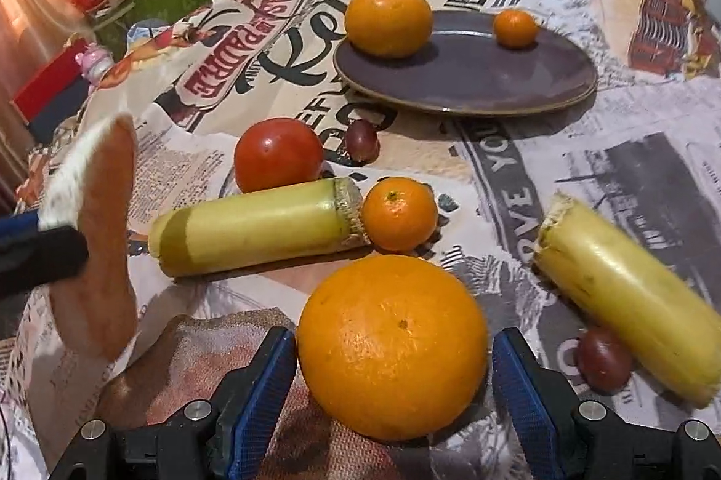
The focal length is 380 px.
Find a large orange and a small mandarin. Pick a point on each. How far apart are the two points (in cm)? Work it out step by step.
Large orange: pixel (391, 346), depth ≈ 10.1 cm
Small mandarin: pixel (516, 28), depth ≈ 26.5 cm
Offset in the image plane ≈ 22.8 cm
Depth offset = 26.5 − 10.1 = 16.4 cm
Distance = √(offset in the image plane² + depth offset²) = √(22.8² + 16.4²) = 28.1 cm
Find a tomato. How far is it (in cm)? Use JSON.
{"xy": [279, 156], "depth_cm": 18.1}
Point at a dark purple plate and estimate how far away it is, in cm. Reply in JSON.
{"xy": [484, 82], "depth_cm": 24.6}
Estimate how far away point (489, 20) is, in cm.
29.7
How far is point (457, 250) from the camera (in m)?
0.172
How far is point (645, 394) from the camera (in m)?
0.125
